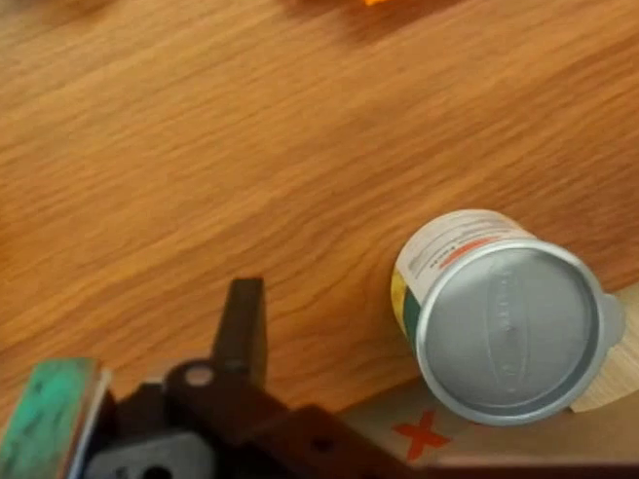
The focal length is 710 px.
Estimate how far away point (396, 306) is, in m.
0.27
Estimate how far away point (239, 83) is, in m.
0.27
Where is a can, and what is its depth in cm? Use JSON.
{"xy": [509, 318], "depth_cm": 22.9}
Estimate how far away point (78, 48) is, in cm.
26.2
